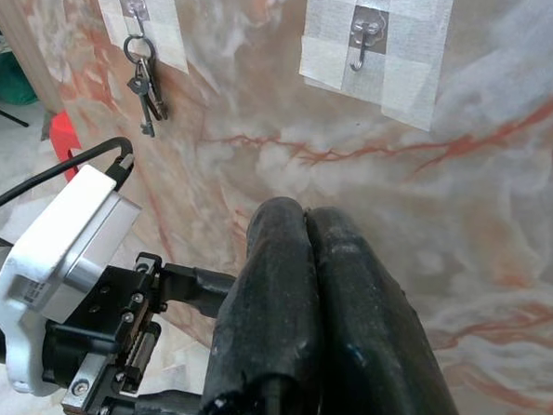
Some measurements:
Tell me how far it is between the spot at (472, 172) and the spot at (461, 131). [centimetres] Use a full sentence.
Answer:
A string stretched from the spot at (472, 172) to the spot at (461, 131) would measure 2.9 centimetres.
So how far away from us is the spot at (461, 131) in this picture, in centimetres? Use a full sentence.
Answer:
The spot at (461, 131) lies at roughly 21.9 centimetres from the camera.
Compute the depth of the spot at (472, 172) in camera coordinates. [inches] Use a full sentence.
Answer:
Along the camera's viewing axis, the spot at (472, 172) is 9.1 inches out.
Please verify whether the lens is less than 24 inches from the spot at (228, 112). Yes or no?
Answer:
Yes
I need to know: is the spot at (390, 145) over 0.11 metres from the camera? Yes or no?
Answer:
Yes
